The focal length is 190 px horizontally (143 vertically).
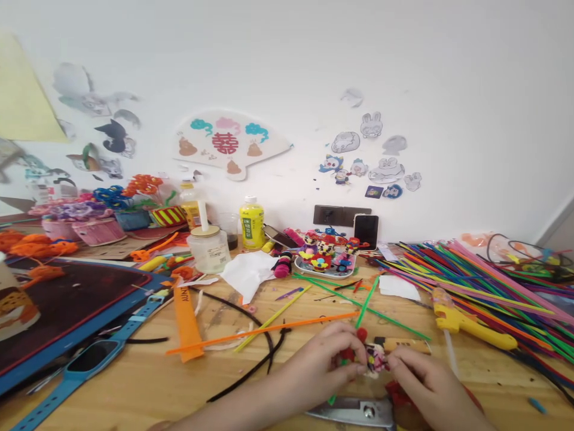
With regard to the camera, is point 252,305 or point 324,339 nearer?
point 324,339

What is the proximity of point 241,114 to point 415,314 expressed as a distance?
27.36 inches

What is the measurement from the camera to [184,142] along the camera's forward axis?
1.839 ft

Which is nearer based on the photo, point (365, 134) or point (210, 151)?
point (365, 134)

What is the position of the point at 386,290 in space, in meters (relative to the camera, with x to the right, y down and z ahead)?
(0.211, 0.214, 0.378)

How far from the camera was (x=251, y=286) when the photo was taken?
406 millimetres

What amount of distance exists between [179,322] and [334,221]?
1.433 feet

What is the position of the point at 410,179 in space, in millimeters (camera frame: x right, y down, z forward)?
(336, -130, 468)

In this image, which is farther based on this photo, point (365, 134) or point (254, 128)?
point (254, 128)

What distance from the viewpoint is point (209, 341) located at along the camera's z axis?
315 mm

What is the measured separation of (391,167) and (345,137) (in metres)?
0.159

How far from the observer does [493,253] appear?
0.437 meters

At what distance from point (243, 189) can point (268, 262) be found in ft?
0.946

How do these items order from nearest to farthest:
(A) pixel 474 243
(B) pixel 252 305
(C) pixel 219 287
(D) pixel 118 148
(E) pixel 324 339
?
(E) pixel 324 339, (B) pixel 252 305, (C) pixel 219 287, (A) pixel 474 243, (D) pixel 118 148

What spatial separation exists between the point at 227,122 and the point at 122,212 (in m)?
0.471

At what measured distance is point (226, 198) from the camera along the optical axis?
2.054 feet

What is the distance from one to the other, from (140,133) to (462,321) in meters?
0.905

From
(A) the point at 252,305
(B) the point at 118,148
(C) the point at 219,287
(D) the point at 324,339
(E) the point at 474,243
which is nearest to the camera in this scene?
(D) the point at 324,339

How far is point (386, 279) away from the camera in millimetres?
410

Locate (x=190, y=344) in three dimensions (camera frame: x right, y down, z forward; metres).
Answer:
(-0.135, 0.245, 0.304)

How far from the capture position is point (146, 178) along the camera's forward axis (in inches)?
23.85

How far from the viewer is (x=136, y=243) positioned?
22.02 inches

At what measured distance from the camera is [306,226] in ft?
1.987
